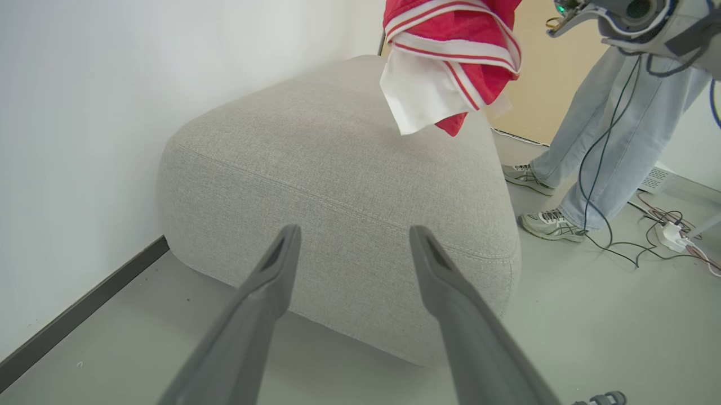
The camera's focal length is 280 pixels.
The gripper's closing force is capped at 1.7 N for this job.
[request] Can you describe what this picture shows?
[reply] Two gripper fingers point toward a large rounded grey seat beside a white wall, with a red and white cloth hanging above it, part of a robotic device at the top right, and a person in light blue jeans standing near some cables.
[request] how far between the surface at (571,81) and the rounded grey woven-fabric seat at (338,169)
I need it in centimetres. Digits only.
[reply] 173.0
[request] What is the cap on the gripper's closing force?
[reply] The closing force is capped at 1.7 N.
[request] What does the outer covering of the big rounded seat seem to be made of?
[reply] It seems to be made of woven fabric.
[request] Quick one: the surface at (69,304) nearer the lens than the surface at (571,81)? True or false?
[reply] True.
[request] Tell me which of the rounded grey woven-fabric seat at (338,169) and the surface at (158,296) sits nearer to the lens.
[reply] rounded grey woven-fabric seat at (338,169)
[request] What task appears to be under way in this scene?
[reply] Handling a piece of cloth
